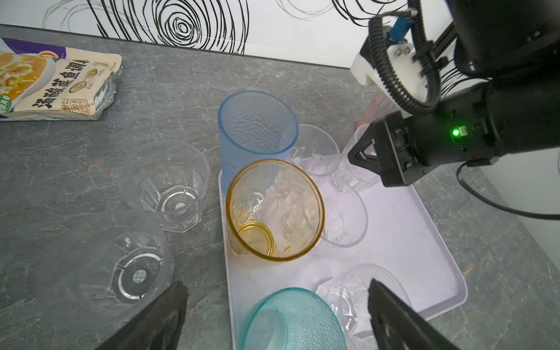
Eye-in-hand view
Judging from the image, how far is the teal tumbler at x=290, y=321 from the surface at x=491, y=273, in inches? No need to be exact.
18
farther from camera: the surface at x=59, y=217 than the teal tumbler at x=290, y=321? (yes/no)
Yes.
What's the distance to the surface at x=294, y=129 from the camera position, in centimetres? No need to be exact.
21
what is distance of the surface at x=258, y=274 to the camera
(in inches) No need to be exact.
10
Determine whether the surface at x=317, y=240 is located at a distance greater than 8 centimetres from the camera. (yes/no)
Yes.
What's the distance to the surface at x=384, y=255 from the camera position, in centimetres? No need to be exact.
33
